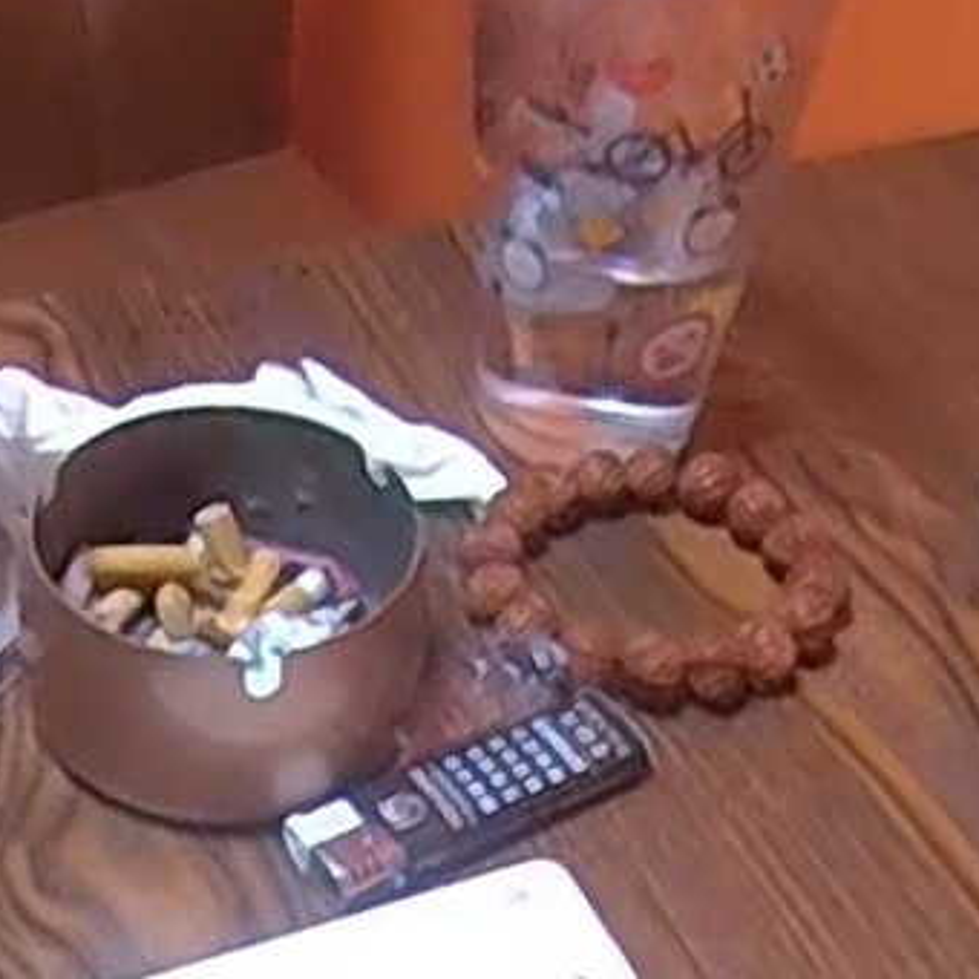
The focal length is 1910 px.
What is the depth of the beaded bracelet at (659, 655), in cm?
46.0
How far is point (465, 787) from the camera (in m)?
0.40
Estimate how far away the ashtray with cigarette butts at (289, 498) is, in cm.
41.9
